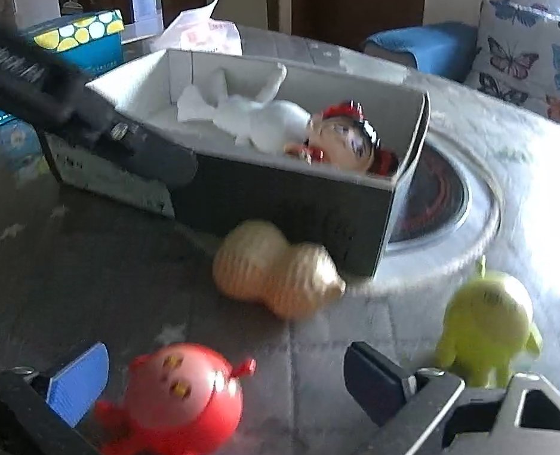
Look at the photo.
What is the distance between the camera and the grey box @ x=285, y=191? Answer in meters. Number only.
0.26
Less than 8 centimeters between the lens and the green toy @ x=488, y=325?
no
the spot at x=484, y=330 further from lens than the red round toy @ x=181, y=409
yes
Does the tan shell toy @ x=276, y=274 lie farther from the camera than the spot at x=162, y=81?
no
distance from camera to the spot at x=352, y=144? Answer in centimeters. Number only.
31
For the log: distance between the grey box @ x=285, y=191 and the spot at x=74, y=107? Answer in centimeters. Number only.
15
